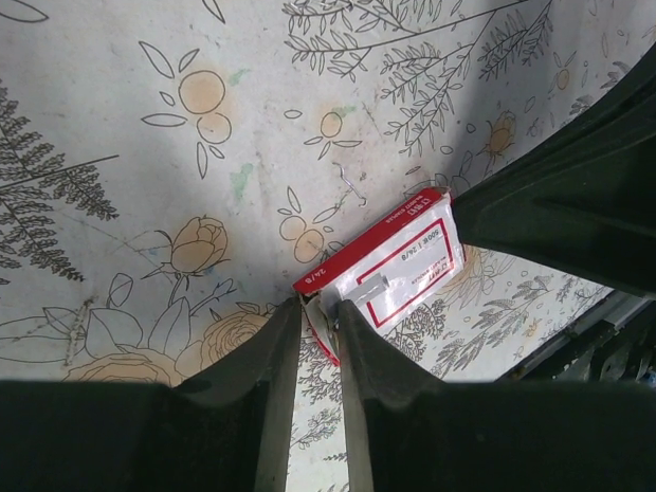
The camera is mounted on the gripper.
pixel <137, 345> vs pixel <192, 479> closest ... pixel <192, 479>
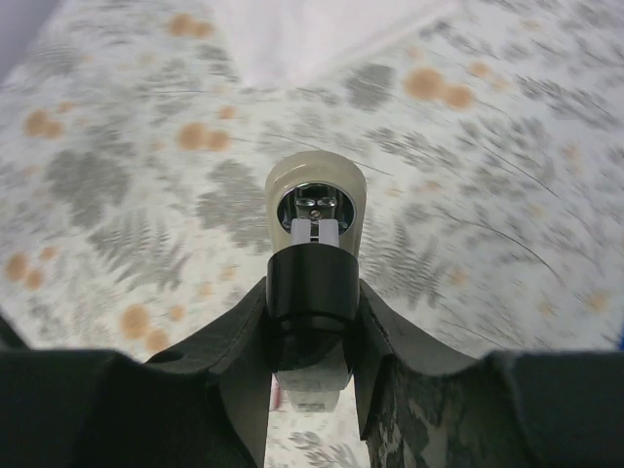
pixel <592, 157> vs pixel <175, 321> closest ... pixel <592, 157>
